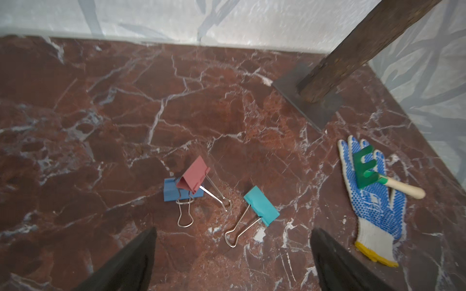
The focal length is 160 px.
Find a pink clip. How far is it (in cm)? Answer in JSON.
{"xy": [193, 177], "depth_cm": 20.8}
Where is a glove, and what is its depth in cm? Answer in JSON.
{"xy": [379, 210], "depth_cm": 29.5}
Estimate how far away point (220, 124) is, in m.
0.290
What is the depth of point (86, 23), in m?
0.304
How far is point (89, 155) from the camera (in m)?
0.214
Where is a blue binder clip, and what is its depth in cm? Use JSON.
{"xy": [267, 213], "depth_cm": 23.3}
